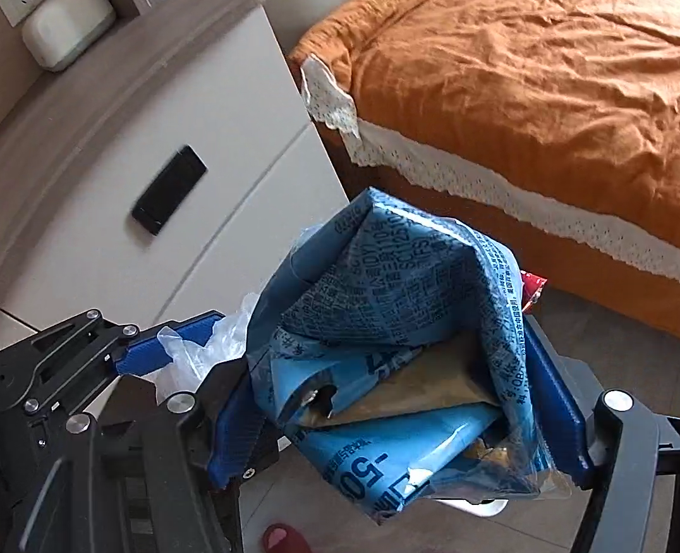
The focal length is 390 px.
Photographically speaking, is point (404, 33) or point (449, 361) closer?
point (449, 361)

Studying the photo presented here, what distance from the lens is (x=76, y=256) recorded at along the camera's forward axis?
9.76 inches

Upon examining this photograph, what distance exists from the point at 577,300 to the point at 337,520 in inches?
29.48

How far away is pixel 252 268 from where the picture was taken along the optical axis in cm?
42.7

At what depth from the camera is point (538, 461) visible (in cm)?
7.9

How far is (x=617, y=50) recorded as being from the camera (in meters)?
0.44

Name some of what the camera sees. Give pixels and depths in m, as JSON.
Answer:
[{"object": "crumpled blue printed wrapper", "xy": [401, 339], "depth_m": 0.090}, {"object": "orange bed", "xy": [622, 67], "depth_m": 0.426}]

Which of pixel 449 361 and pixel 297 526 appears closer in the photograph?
pixel 449 361

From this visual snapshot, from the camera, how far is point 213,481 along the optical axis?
0.07 meters

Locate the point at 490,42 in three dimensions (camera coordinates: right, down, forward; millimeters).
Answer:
(233, -375, 507)

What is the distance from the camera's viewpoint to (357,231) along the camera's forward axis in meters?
0.08

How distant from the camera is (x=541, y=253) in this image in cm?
61.3

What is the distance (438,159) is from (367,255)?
521 mm

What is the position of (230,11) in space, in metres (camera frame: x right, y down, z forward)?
(-0.093, -0.196, 0.238)

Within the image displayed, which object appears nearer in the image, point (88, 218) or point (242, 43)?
point (88, 218)

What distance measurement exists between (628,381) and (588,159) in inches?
22.37

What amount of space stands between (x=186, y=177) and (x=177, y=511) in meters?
0.29

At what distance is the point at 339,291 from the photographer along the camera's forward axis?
8.7 cm
